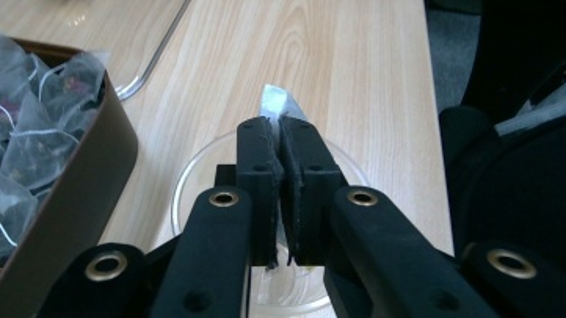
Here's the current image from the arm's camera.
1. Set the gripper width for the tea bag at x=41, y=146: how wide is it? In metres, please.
0.030 m
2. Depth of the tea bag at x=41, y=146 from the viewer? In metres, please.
0.173 m
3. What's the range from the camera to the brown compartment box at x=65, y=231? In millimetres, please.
171 mm
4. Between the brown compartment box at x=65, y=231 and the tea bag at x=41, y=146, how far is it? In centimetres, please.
4.5 cm
